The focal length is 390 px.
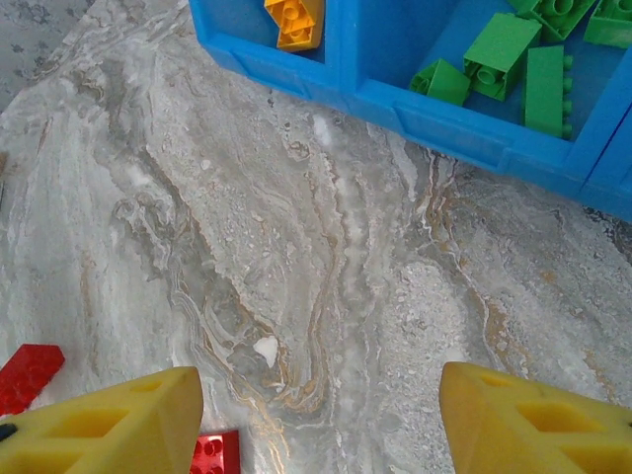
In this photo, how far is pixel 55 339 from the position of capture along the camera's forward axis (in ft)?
1.175

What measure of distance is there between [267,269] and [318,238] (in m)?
0.047

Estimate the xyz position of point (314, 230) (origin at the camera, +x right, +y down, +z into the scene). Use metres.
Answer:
(-0.002, -0.005, 0.294)

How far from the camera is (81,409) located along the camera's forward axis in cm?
7.1

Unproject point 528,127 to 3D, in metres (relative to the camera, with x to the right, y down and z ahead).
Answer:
(0.123, -0.064, 0.223)

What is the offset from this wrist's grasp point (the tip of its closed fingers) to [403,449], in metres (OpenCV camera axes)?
(0.050, 0.091, 0.135)

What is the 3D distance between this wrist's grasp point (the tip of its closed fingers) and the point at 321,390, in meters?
0.176

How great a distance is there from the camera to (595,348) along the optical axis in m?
0.209

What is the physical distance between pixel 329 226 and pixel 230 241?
0.283 ft

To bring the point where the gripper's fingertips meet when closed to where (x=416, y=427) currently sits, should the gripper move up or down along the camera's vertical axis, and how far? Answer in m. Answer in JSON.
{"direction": "down", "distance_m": 0.078}

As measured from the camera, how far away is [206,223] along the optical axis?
1.095 ft

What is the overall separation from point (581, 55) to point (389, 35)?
129 mm

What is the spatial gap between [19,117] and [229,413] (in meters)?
0.491

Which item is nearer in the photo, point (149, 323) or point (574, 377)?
point (574, 377)

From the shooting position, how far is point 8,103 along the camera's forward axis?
528 mm

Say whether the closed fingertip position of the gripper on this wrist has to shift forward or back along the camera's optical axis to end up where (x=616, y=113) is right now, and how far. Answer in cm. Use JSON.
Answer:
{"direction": "forward", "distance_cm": 7.1}

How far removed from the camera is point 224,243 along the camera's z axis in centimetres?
32.0

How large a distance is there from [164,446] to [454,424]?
0.061m

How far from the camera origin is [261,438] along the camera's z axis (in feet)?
0.855

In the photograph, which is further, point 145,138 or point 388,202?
point 145,138

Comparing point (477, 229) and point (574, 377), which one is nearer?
point (574, 377)

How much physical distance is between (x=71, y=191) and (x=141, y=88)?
136mm

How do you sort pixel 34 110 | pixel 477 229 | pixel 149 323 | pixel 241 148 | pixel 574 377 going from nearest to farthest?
pixel 574 377 < pixel 477 229 < pixel 149 323 < pixel 241 148 < pixel 34 110

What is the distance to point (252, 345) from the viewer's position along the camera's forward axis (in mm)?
284

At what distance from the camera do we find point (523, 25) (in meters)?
0.243

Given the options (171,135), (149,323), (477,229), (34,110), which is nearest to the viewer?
(477,229)

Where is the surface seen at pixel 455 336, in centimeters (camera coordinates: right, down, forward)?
(8.5, 6.1, 23.7)
